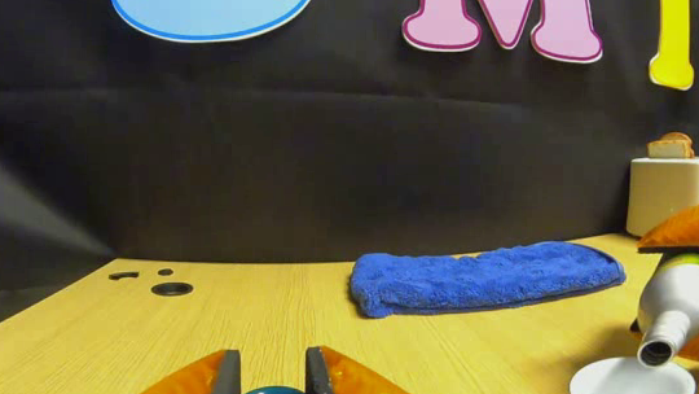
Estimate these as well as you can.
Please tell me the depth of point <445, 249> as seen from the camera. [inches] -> 26.6 inches
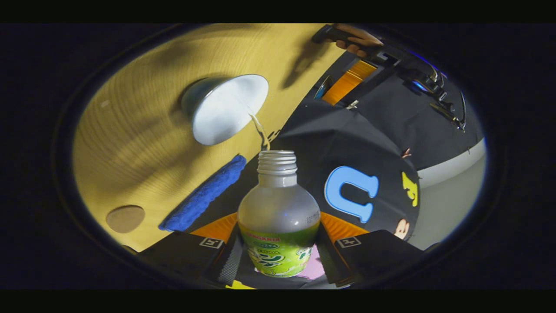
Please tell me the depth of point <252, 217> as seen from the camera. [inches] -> 3.2 inches
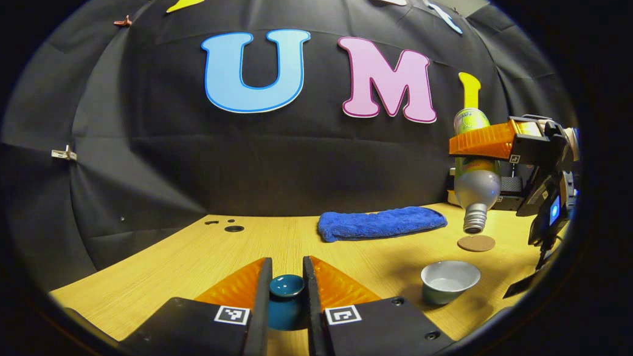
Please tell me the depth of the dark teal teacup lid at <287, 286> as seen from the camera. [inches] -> 4.3 inches
